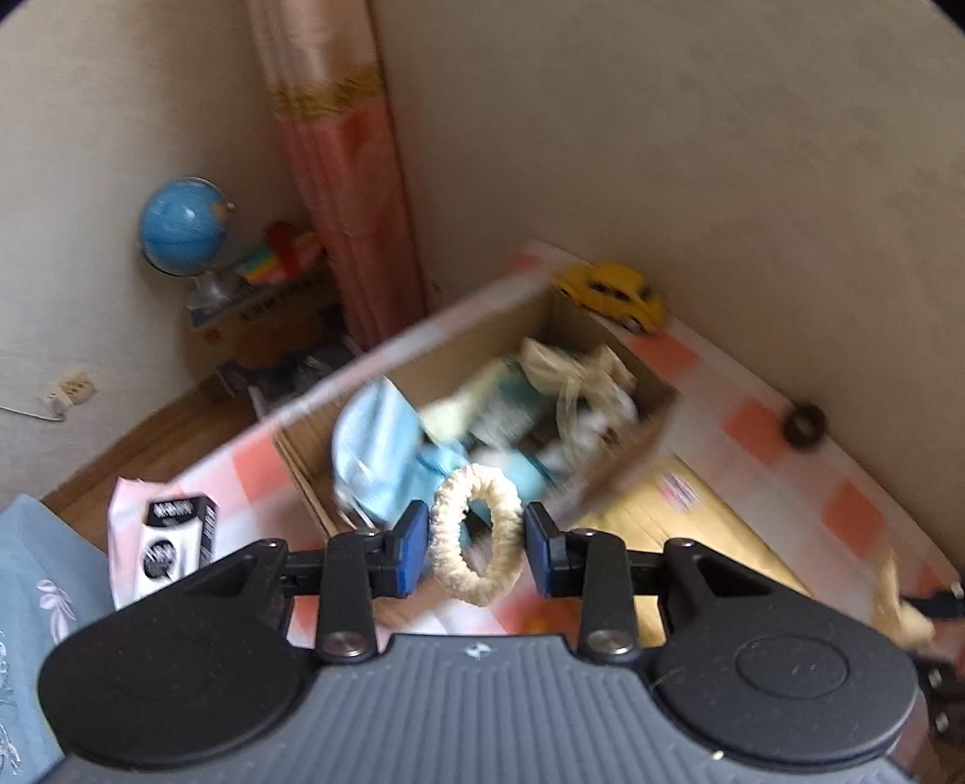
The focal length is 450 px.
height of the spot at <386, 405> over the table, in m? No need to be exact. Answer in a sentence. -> The spot at <386, 405> is 0.06 metres above the table.
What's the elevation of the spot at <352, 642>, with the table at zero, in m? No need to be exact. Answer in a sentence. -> The spot at <352, 642> is 0.21 metres above the table.
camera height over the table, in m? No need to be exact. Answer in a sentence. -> The camera is 0.28 metres above the table.
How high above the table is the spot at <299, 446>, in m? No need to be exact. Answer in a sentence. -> The spot at <299, 446> is 0.05 metres above the table.
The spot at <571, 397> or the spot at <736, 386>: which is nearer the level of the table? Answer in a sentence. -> Of the spot at <571, 397> and the spot at <736, 386>, the spot at <736, 386> is lower.
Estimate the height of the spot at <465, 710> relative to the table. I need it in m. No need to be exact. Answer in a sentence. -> Relative to the table, the height of the spot at <465, 710> is 0.21 metres.
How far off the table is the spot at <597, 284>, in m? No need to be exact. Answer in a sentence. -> Relative to the table, the height of the spot at <597, 284> is 0.03 metres.
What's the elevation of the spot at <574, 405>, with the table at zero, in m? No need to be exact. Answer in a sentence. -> The spot at <574, 405> is 0.05 metres above the table.
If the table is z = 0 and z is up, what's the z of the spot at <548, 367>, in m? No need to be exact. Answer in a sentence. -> The spot at <548, 367> is 0.07 metres above the table.
